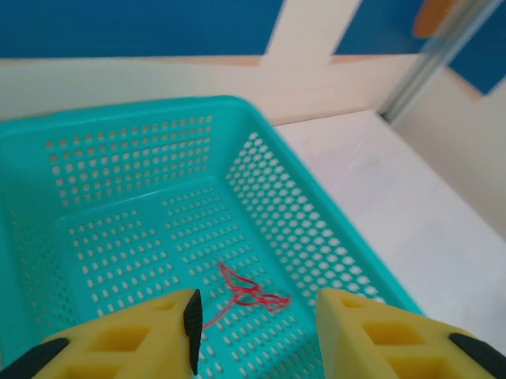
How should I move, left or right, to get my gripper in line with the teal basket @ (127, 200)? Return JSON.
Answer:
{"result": "left"}
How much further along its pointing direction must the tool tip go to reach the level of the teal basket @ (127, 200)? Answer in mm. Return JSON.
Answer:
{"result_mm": 236}
